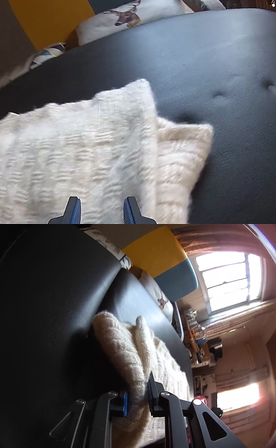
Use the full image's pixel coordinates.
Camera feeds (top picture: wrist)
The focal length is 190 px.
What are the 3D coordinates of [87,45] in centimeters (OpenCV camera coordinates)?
(-11.4, -16.6, 44.2)

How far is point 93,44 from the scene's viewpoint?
433mm

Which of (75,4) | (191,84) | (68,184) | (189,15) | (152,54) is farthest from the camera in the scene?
(75,4)

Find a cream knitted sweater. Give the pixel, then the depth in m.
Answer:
(42, 163), 0.159 m

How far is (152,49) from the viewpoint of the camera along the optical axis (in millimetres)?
327

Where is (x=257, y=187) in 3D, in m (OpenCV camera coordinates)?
(0.106, 0.056, 0.132)

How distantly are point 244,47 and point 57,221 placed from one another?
33.2cm

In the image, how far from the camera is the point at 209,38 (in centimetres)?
30.8

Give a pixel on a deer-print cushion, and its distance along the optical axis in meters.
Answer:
(127, 14), 0.723 meters

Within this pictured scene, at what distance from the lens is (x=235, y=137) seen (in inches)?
6.77

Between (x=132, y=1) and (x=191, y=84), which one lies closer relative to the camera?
(x=191, y=84)

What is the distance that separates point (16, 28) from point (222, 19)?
1.023 m

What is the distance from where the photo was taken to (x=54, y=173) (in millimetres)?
148

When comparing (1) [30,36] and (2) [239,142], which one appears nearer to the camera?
(2) [239,142]

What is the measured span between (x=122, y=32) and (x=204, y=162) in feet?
1.221

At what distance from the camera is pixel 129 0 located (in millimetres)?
851

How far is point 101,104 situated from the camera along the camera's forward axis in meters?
0.210

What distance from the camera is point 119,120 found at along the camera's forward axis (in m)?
0.181
